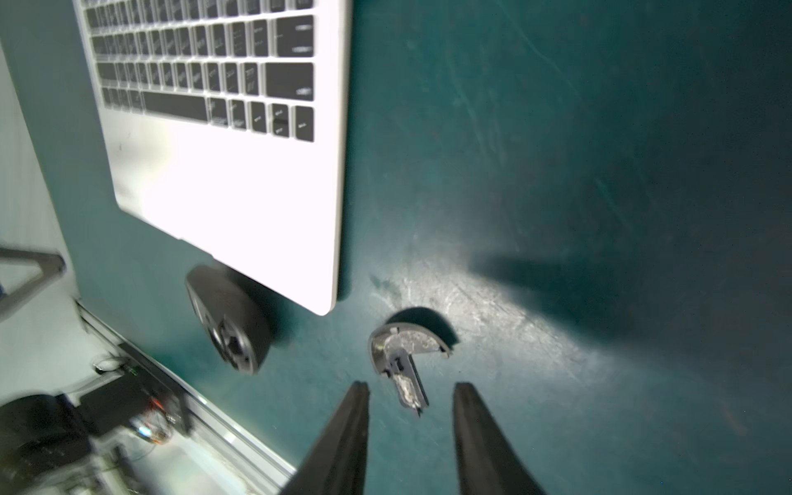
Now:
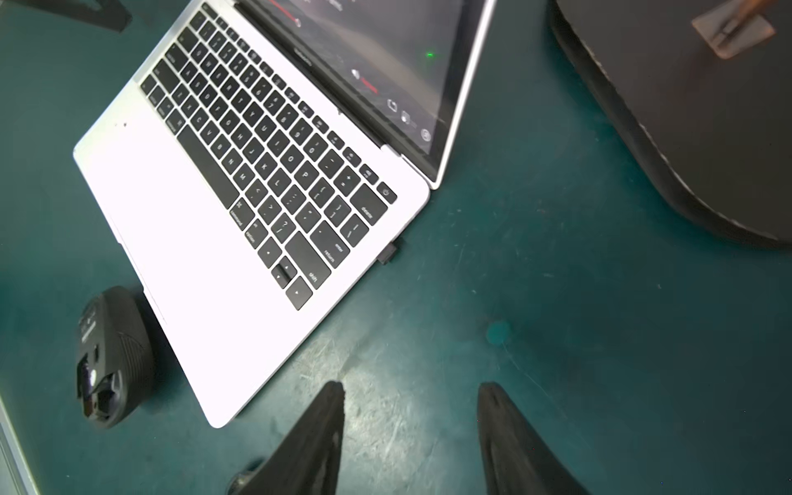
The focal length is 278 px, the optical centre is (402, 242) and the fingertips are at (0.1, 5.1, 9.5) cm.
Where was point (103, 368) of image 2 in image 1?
[214, 323]
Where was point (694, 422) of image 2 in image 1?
out of view
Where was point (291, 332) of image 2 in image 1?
[323, 168]
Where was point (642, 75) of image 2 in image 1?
out of view
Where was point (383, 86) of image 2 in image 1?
out of view
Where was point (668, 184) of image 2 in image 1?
out of view
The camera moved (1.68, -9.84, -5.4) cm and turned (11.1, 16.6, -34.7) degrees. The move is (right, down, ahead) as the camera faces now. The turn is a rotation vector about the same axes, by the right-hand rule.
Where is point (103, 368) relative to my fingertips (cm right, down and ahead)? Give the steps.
Same point in image 1: (214, 323)
Lens distortion: small
With the camera's turn undone = (214, 323) rotated by (-11.1, -16.6, 34.7) degrees = (15, 217)
Shift in y = 217 - 368 = -151 px
Pixels from centre = 217 - 242 = -25 px
Depth = (focal length * move down - pixels from centre * move ahead) / shift = (278 * (-9.84) - (-25) * (-5.4)) / (-151) = (-2735.52 - 135) / (-151) = -2870.52 / (-151) = 19.0 cm
Right of the camera ~ -20.6 cm
Down from the camera ~ 8.1 cm
From the fingertips = (right, down, depth) - fingertips = (-20.6, 8.1, 19.0) - (0.1, 5.1, 9.5) = (-20.7, 3.0, 9.5) cm
Is that point where the fingertips would close? no
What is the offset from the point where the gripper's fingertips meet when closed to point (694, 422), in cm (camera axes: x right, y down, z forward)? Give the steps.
Same point in image 1: out of view, so can't triangulate
Depth ~ 14.2 cm
Right of the camera ~ 14.9 cm
Down from the camera ~ 8.6 cm
From the fingertips = (right, down, depth) - fingertips = (14.9, 8.6, 14.2) - (0.1, 5.1, 9.5) = (14.8, 3.5, 4.7) cm
Is that point where the fingertips would close? no
